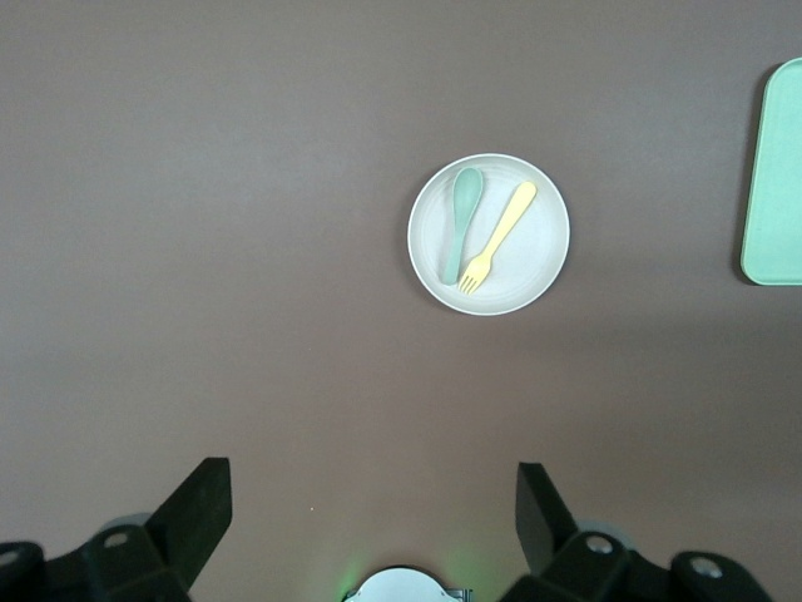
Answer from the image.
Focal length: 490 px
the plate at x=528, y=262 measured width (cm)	20.2
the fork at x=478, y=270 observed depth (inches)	24.5
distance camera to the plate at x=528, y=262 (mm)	624
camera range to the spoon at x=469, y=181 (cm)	59.5
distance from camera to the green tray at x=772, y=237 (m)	0.603
